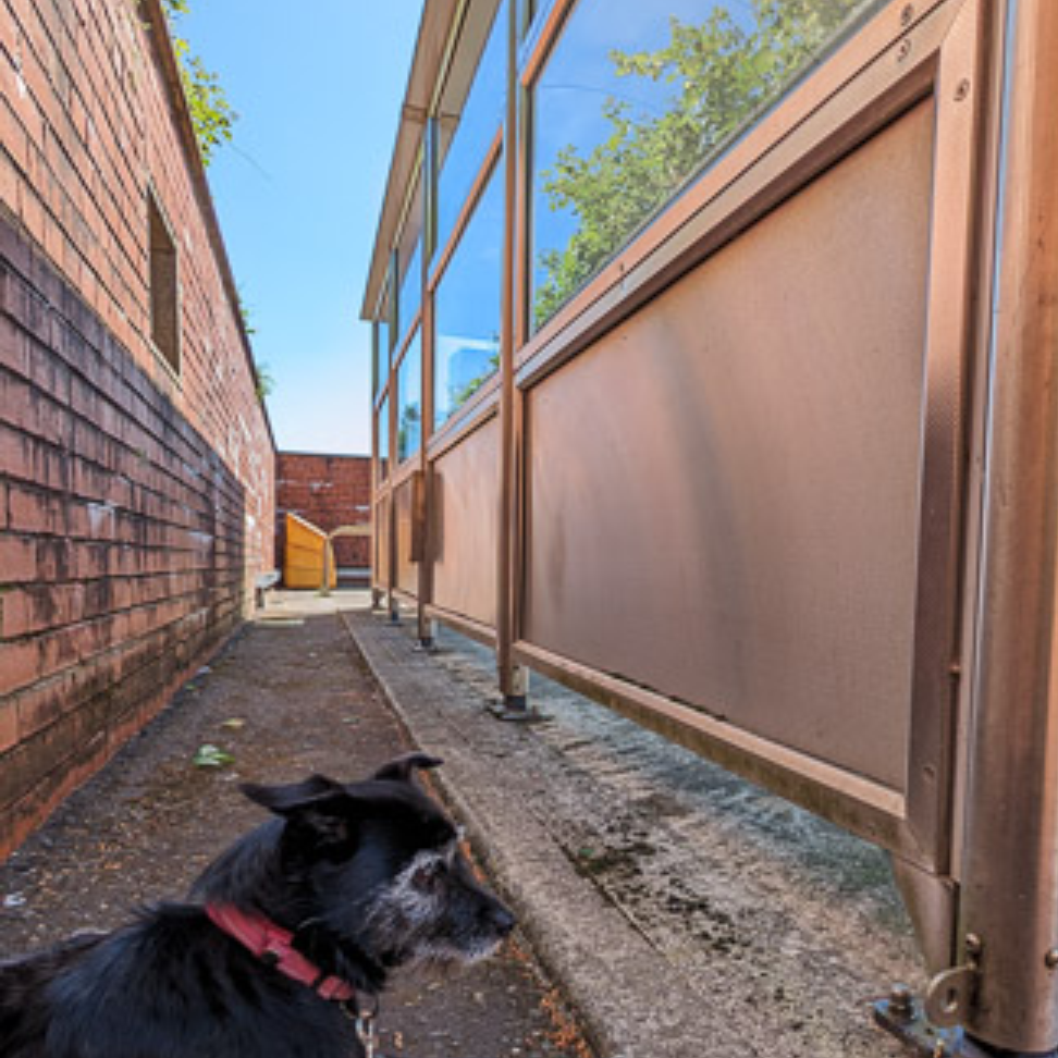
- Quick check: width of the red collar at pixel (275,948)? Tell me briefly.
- Close to 25mm.
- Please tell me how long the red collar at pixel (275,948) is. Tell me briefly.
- 122mm, roughly.
